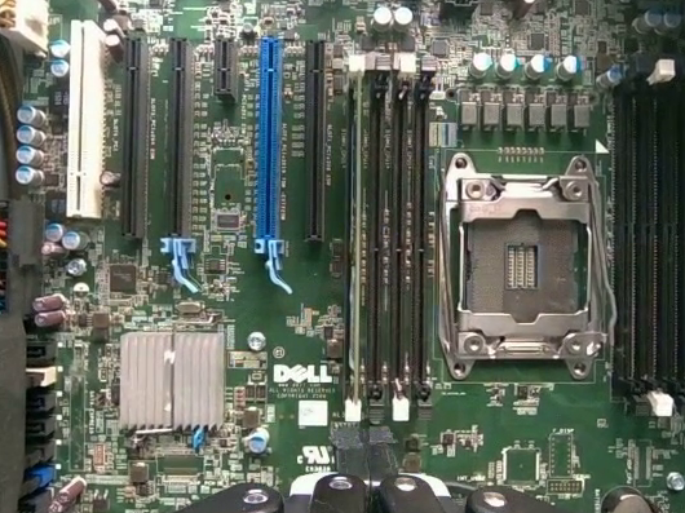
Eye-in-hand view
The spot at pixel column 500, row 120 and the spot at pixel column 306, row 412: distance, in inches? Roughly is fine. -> 6 in
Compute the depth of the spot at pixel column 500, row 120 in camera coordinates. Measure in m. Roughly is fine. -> 0.24 m
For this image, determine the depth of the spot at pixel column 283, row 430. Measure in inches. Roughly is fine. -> 9 in
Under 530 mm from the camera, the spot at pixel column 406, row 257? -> yes
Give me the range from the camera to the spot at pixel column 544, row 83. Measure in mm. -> 238 mm
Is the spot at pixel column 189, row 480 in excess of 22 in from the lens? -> no
